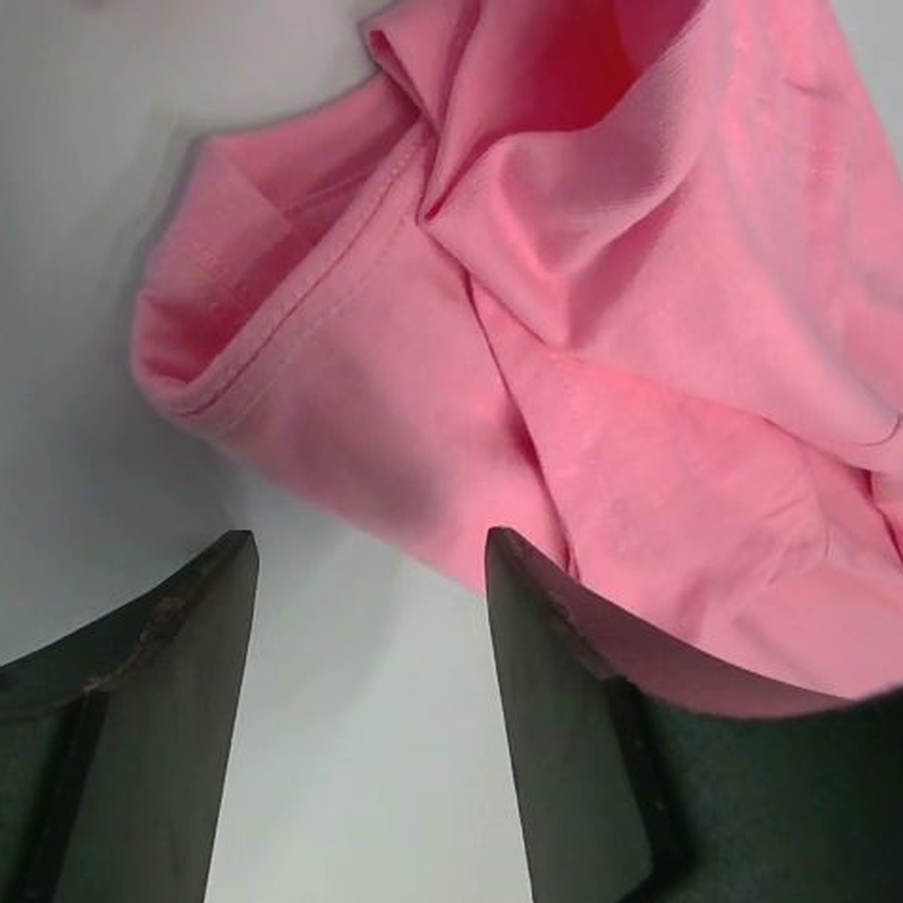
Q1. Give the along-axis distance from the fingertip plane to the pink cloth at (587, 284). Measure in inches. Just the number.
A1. 2.0

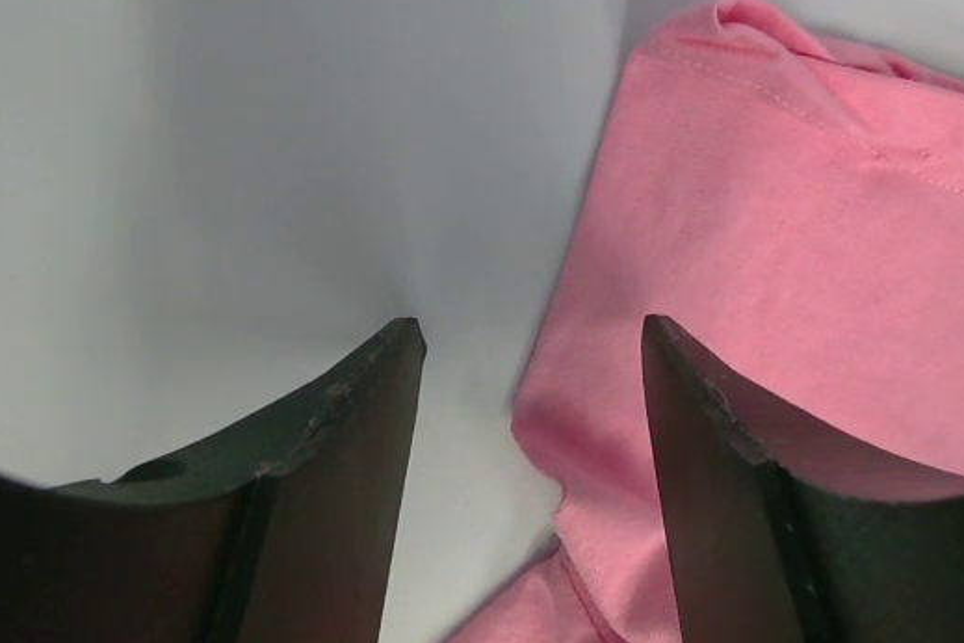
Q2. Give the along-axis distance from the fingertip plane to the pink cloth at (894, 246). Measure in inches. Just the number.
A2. 0.7

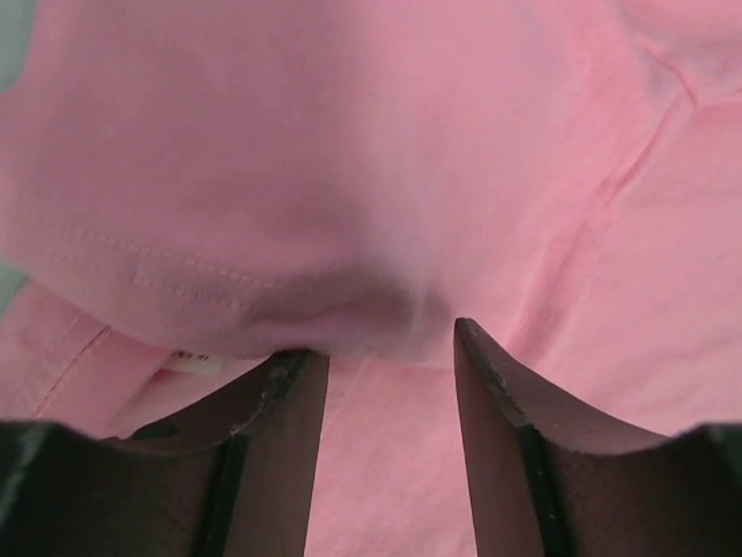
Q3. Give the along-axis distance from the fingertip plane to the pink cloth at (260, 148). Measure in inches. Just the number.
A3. 0.8

